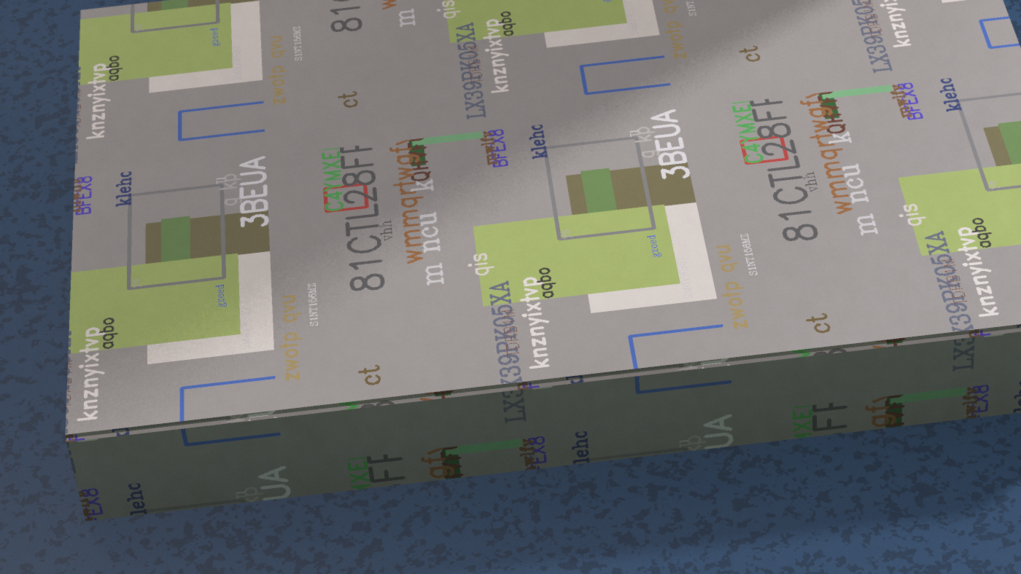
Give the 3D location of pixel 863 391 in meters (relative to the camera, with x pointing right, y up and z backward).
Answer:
(0.067, -0.020, -0.549)

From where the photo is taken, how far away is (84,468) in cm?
54.4

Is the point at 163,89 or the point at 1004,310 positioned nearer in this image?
the point at 1004,310

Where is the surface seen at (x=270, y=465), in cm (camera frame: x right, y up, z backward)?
(-4.6, -3.4, -54.8)

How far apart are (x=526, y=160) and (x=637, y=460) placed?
72mm

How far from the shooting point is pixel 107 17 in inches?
25.10

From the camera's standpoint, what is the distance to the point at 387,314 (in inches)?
21.96

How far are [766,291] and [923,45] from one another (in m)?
0.08

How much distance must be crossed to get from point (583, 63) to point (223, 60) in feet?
0.26

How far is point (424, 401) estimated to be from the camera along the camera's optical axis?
1.774 feet

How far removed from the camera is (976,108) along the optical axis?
592mm

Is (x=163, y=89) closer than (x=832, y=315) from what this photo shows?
No

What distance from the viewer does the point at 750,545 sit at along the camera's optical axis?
536 mm

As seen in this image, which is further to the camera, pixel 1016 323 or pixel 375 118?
pixel 375 118

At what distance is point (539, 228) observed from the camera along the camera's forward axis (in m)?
0.57

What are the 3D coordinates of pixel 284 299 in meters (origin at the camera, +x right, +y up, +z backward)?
(-0.044, -0.002, -0.563)

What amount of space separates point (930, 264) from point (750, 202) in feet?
0.13

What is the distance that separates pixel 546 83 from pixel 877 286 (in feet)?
0.31

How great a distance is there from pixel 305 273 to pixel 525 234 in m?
0.04

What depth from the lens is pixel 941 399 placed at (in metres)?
0.55

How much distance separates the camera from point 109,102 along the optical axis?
0.61 metres
